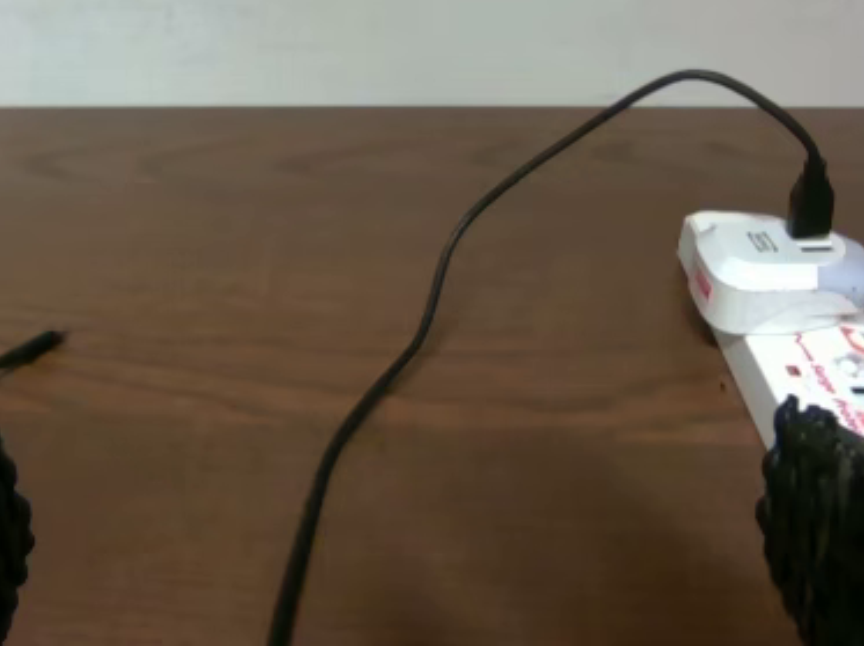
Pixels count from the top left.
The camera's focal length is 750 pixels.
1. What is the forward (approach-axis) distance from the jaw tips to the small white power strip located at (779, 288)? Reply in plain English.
Moving straight along its axis, the tool tip reaches the level of the small white power strip located at (779, 288) after 20.2 centimeters.
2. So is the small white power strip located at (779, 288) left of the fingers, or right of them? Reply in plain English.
From the hand's current position, the small white power strip located at (779, 288) is to the right.
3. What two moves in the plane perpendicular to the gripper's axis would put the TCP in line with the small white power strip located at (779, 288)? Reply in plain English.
To line the gripper up with the small white power strip located at (779, 288) in its own frame, it should move 16.6 centimeters to the right and 8.2 centimeters down.
